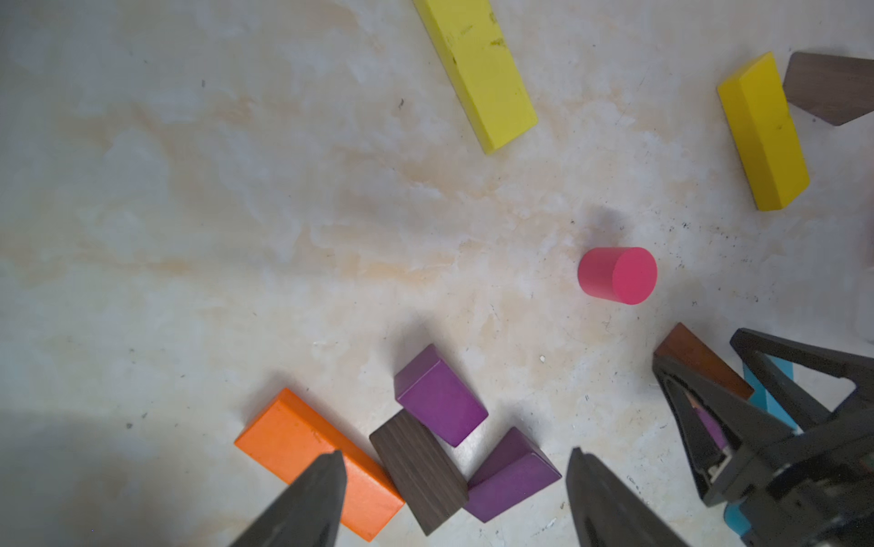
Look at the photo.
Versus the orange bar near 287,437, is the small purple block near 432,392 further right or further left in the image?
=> Right
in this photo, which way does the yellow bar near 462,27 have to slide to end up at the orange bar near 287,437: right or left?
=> Left
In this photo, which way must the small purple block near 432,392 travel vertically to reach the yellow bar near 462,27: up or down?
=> Up
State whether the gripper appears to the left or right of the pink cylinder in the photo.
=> Left
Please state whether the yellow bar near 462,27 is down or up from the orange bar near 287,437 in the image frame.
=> Up
